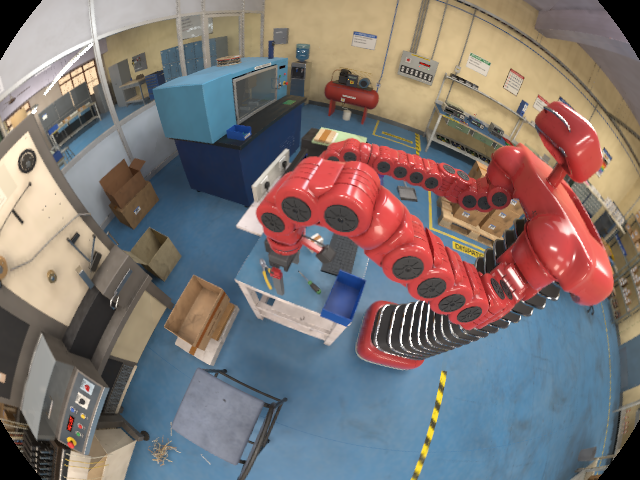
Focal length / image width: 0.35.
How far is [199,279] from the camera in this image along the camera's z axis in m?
1.380

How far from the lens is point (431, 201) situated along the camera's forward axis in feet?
8.516

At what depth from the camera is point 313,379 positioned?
1.339 metres

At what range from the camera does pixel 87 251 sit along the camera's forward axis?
650 millimetres

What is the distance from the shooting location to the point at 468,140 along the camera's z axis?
3503mm

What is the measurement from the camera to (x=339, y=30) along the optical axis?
2737mm

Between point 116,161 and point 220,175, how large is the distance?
1.557m

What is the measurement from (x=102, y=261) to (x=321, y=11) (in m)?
4.759

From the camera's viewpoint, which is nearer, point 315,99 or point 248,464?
point 248,464

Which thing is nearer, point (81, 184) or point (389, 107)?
point (81, 184)

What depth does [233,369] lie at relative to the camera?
1309mm

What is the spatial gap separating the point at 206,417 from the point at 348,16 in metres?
5.191

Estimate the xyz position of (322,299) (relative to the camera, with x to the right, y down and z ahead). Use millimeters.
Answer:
(12, 276, 1000)

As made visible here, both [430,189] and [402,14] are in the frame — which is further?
[402,14]

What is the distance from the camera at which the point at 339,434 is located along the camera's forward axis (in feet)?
3.611

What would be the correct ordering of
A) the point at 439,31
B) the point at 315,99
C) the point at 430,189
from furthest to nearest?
1. the point at 315,99
2. the point at 439,31
3. the point at 430,189

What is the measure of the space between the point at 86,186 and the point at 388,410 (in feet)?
11.890

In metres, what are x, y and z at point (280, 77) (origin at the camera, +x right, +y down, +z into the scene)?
(-0.448, -1.845, 2.013)

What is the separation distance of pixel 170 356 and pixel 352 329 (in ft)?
4.768

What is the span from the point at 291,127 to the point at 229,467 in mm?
3300

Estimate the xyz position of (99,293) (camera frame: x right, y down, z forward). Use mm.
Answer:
(-1101, 267, 687)

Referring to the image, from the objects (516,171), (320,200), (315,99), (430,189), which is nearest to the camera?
(320,200)

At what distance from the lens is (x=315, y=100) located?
407.4 cm
